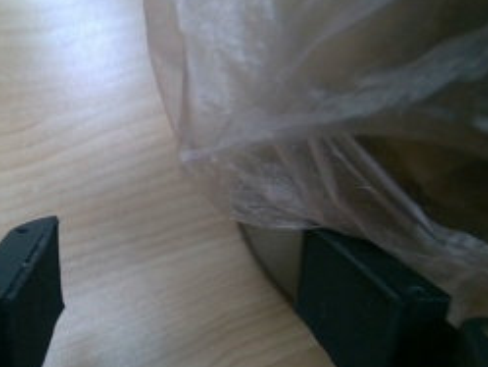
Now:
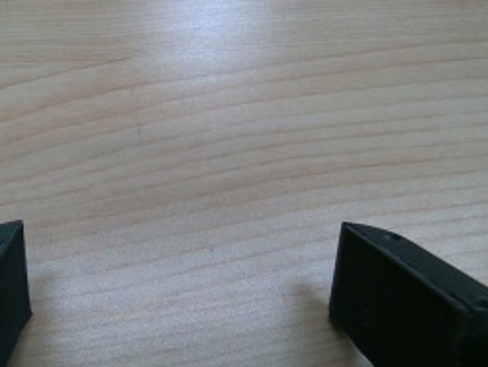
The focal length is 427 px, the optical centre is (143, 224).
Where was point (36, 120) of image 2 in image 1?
out of view
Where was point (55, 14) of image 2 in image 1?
out of view
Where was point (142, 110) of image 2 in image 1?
out of view
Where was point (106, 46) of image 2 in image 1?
out of view
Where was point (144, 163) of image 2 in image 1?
out of view
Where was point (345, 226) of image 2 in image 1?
on the gripper
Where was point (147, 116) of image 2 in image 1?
out of view
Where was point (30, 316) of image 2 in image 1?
on the gripper
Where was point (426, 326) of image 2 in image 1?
on the gripper
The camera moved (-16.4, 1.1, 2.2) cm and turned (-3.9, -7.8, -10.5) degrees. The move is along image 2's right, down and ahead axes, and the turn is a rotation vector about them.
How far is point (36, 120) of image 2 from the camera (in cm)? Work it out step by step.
In image 1: out of view, so can't triangulate
Depth ≈ 13.2 cm
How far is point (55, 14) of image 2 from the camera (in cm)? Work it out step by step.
In image 1: out of view, so can't triangulate
Depth ≈ 15.7 cm
